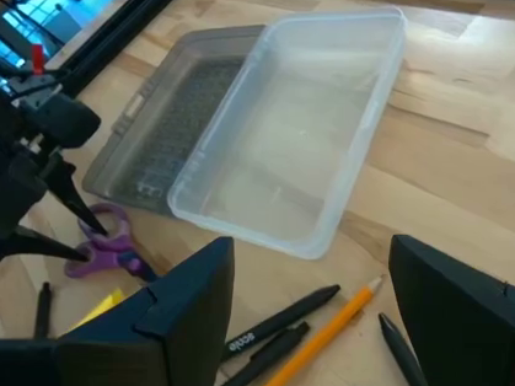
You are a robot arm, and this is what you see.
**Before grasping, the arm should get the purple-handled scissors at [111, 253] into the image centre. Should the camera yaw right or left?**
Left.

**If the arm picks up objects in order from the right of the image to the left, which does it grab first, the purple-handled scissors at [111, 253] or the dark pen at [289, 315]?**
The dark pen.

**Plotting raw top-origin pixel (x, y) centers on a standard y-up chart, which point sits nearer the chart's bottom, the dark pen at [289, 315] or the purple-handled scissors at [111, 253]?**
The purple-handled scissors.

